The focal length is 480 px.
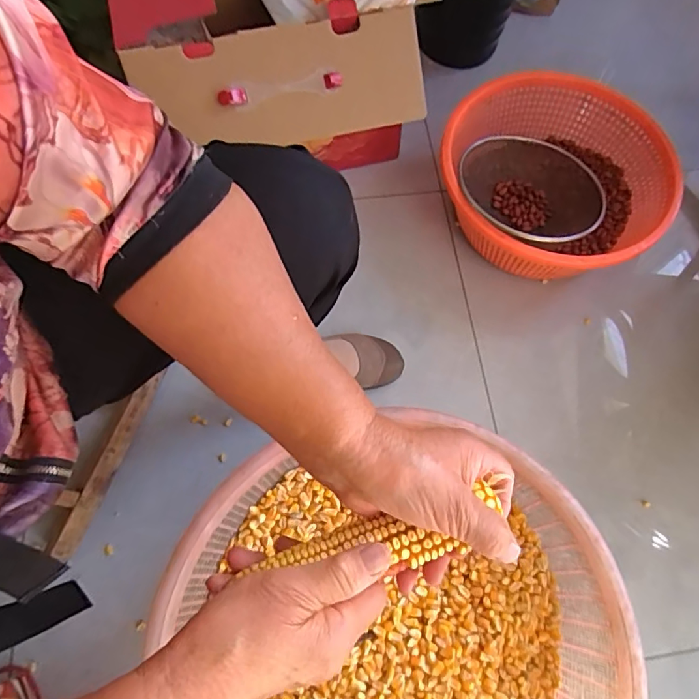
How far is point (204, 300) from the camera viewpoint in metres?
0.268

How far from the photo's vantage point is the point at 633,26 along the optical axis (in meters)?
1.051

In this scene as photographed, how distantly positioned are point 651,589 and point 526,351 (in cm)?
38.3

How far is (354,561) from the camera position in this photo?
10.37 inches

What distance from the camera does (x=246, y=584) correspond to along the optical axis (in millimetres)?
251

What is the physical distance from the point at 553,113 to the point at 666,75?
1.580ft

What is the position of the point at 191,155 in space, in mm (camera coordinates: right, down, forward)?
(-86, -107, 277)

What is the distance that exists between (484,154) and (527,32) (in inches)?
20.93

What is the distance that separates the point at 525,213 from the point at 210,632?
0.775 meters

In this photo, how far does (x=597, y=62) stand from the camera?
1.126 meters

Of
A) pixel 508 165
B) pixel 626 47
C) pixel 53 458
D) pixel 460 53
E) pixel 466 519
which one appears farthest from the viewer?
pixel 626 47

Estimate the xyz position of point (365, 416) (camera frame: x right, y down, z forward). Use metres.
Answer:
(0.011, 0.040, 0.279)

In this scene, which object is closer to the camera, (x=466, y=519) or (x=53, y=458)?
(x=466, y=519)

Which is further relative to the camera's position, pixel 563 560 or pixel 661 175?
pixel 661 175

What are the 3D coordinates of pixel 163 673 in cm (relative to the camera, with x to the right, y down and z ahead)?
(-8.5, 15.1, 22.5)

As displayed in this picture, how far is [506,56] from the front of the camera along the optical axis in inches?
47.40

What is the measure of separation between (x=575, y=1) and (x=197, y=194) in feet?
3.930

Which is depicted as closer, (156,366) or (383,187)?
(156,366)

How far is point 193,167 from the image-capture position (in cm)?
27.3

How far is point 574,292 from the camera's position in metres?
0.794

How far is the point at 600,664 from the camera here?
0.354m

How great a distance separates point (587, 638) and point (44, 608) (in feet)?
1.468

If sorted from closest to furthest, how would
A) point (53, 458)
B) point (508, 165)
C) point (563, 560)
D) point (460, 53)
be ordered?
point (53, 458), point (563, 560), point (508, 165), point (460, 53)
